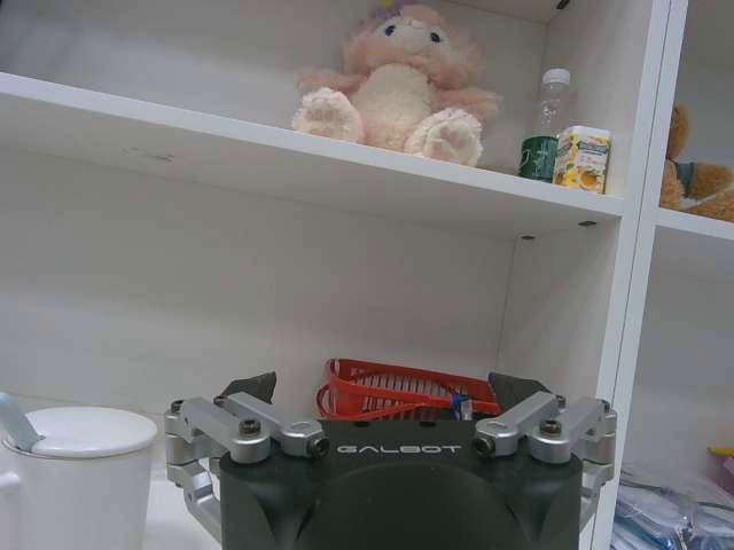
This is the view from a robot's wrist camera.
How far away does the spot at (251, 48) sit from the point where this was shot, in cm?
About 62.7cm
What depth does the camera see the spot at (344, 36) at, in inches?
About 25.2in
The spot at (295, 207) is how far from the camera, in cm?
About 62.5cm
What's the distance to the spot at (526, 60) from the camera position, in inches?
About 26.4in
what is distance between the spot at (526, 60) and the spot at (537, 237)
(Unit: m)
About 0.286m
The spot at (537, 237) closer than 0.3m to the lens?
No
